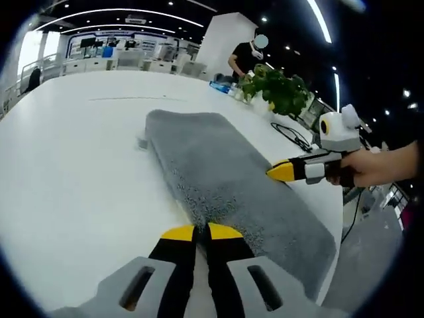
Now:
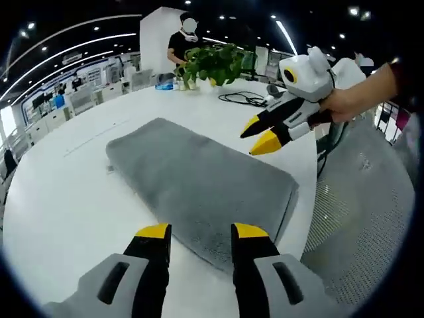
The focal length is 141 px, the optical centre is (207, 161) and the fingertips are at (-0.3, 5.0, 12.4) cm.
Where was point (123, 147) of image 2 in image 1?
[168, 123]
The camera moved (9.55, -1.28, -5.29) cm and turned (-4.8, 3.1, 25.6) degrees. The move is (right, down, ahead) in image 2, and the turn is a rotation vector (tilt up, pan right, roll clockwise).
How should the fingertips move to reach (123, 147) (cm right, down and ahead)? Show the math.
In image 1: (168, 123)
Lens distortion: too large to triangulate
Depth by eye ≈ 28.2 cm
Right of the camera ≈ -19.4 cm
Down from the camera ≈ -3.2 cm
Offset = (right, down, depth) − fingertips = (-19.4, -3.2, 28.2) − (-0.3, 5.0, 12.4) = (-19.1, -8.2, 15.8) cm
Would closing now pinch that exact spot? no
